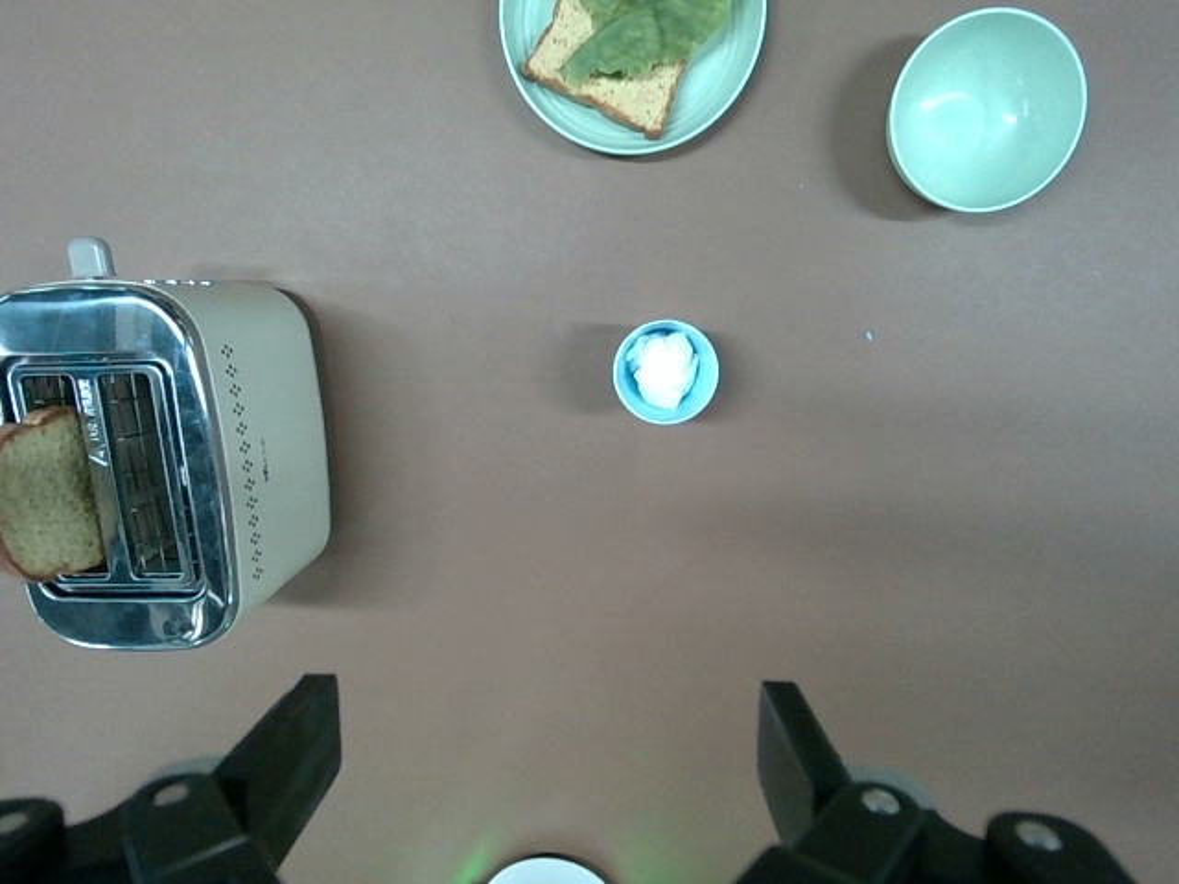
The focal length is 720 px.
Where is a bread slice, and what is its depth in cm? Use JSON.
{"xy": [50, 533], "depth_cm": 45.3}
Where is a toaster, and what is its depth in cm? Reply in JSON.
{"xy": [190, 378], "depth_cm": 45.1}
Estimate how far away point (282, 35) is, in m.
0.568
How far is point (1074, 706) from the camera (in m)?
0.650
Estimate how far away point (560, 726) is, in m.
0.687
